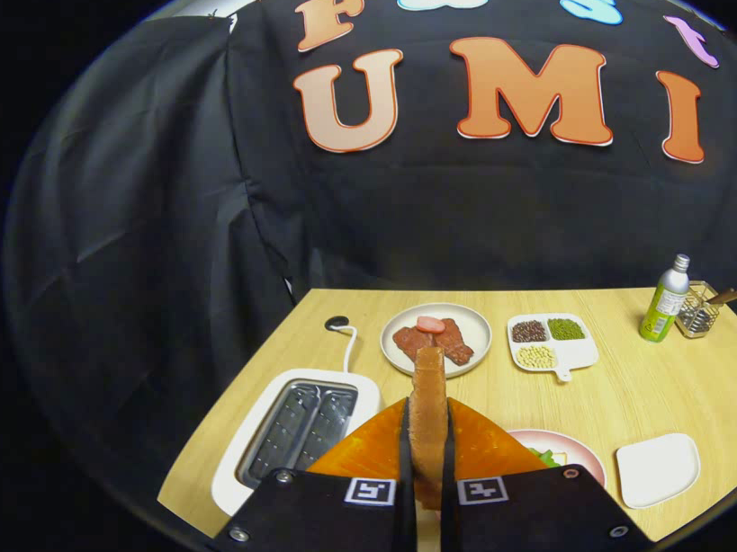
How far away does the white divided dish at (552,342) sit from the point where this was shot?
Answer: The camera is 0.424 metres from the white divided dish at (552,342).
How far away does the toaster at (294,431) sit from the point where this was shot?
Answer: The camera is 0.228 metres from the toaster at (294,431).
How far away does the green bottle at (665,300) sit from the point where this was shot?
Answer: The camera is 0.312 metres from the green bottle at (665,300).
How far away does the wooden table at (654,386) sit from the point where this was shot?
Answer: The camera is 0.269 metres from the wooden table at (654,386).
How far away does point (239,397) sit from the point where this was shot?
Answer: The camera is 0.442 metres from point (239,397).
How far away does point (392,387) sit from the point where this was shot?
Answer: The camera is 0.426 metres from point (392,387).
